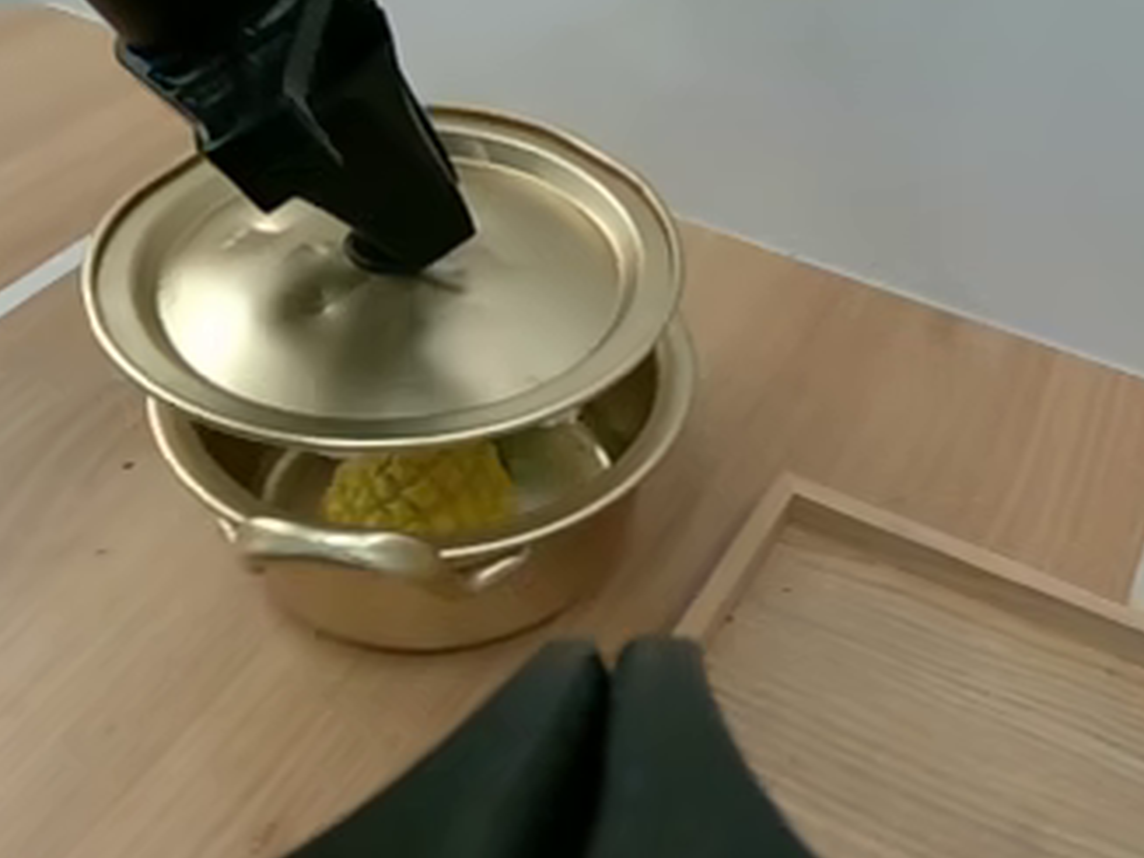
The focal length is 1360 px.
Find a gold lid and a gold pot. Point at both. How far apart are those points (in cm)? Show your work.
Gold lid: at (239, 309), depth: about 37.8 cm
Gold pot: at (386, 572), depth: about 35.0 cm
Difference across the image: about 8.4 cm
Depth difference = 37.8 - 35.0 = 2.8 cm
Straight-line distance = sqrt(difference across the image^2 + depth difference^2) = sqrt(8.4^2 + 2.8^2) = 8.9 cm
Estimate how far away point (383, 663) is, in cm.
42.1
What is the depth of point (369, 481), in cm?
38.3
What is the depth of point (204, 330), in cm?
37.1
